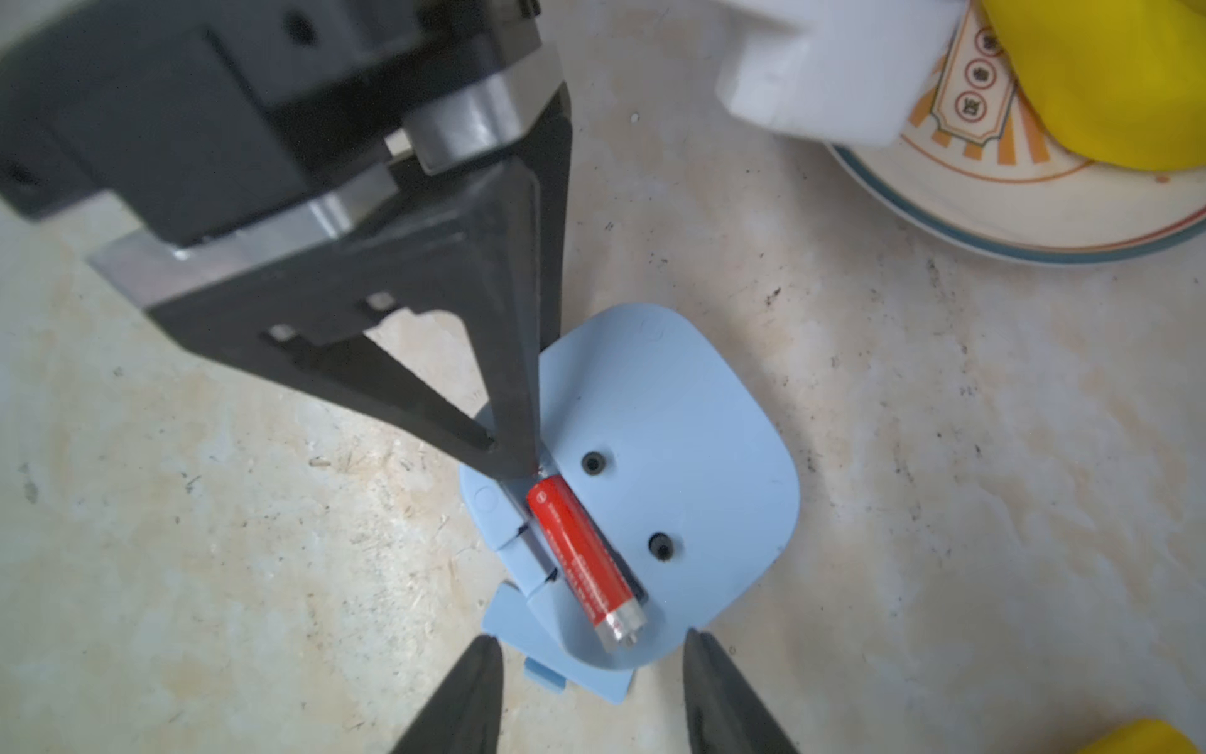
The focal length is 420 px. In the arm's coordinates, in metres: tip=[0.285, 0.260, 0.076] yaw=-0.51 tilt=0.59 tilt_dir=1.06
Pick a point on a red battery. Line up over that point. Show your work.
Red battery: pixel (581, 555)
Going straight down, the gripper lands at: (598, 604)
Gap right in the image ≈ -0.005 m
Gap up in the image ≈ 0.012 m
Image right, in the arm's axes = (cos(yaw), sin(yaw)) = (cos(-0.51), sin(-0.51)) = (0.873, -0.488)
Image up, in the arm's axes = (-sin(yaw), cos(yaw)) = (0.488, 0.873)
Move = gap right · image right + gap up · image up = -0.005 · (0.873, -0.488) + 0.012 · (0.488, 0.873) = (0.001, 0.013) m
Target = tip + move = (0.285, 0.260) + (0.001, 0.013) = (0.286, 0.273) m
Distance to move = √(0.001² + 0.013²) = 0.013 m
Lined up before moving (within 0.02 m)? 0.013 < 0.02, so yes
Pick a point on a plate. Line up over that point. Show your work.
Plate: pixel (980, 215)
Going straight down, the gripper lands at: (598, 604)
Gap right in the image ≈ 0.138 m
Gap up in the image ≈ 0.121 m
Image right, in the arm's axes = (cos(yaw), sin(yaw)) = (cos(-0.51), sin(-0.51)) = (0.873, -0.488)
Image up, in the arm's axes = (-sin(yaw), cos(yaw)) = (0.488, 0.873)
Move = gap right · image right + gap up · image up = 0.138 · (0.873, -0.488) + 0.121 · (0.488, 0.873) = (0.180, 0.038) m
Target = tip + move = (0.285, 0.260) + (0.180, 0.038) = (0.465, 0.298) m
Distance to move = √(0.180² + 0.038²) = 0.184 m
Lined up before moving (within 0.02 m)? 0.184 ≥ 0.02, so no
